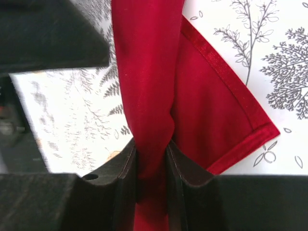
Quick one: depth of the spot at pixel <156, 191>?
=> 123 millimeters
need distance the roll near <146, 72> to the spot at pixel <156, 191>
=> 77 millimeters
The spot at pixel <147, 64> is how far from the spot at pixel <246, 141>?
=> 80 millimeters
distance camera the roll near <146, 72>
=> 120 millimeters
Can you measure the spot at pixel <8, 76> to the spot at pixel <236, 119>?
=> 323 millimeters
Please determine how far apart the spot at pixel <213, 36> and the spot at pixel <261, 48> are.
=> 31 millimeters
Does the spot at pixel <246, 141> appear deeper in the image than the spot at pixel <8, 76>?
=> No
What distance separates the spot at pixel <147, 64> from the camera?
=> 120 millimeters
